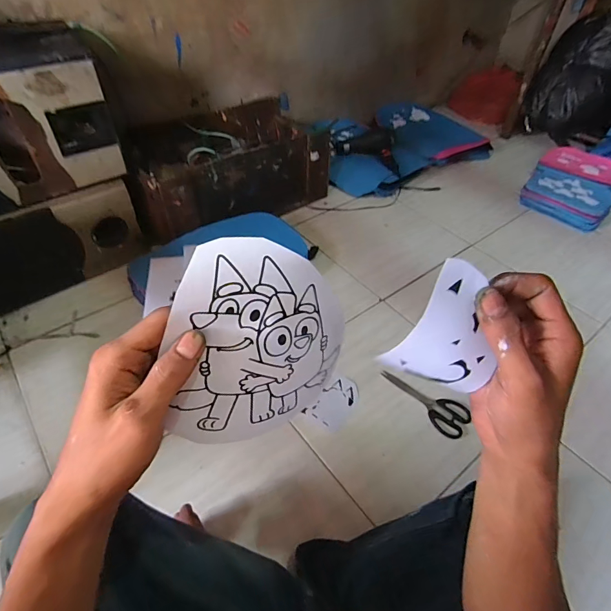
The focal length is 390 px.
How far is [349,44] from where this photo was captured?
1472mm

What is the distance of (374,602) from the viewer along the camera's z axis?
50.0 cm

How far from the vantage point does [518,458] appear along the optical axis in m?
0.27

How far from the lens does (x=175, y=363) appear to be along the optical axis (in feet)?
0.80

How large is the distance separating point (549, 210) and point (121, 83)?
4.401ft

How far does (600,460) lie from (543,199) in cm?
87.2

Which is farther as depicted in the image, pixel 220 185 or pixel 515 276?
pixel 220 185

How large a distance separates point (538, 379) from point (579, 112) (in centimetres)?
173.1

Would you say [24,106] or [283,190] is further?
[283,190]

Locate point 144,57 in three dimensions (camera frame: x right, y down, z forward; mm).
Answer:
(-430, -663, 1042)

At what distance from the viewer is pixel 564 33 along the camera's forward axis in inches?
59.10

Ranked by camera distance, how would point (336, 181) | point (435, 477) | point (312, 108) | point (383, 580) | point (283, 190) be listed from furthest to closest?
point (312, 108) → point (336, 181) → point (283, 190) → point (435, 477) → point (383, 580)

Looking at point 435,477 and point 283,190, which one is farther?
point 283,190

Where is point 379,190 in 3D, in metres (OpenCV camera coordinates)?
(0.254, -0.393, 1.339)

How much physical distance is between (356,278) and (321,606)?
2.419 ft

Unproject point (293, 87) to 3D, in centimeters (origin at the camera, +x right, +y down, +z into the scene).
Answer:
(-4.3, -79.1, 141.6)

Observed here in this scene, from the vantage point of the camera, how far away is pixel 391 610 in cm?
49.4

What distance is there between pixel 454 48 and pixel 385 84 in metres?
0.36

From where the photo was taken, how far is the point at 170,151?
1.20m

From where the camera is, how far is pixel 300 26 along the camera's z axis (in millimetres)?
1307

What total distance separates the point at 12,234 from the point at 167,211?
333 millimetres

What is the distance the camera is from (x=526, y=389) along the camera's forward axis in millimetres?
245

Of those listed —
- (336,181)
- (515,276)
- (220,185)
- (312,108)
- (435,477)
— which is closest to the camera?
(515,276)
